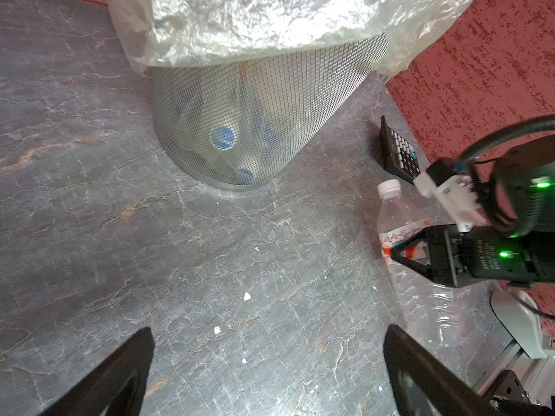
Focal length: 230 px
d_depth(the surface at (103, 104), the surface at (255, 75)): 0.11 metres
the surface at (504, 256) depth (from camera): 0.25 metres
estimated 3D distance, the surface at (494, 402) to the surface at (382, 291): 0.22 metres
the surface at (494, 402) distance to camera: 0.37 metres
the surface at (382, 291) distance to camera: 0.39 metres
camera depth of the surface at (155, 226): 0.27 metres
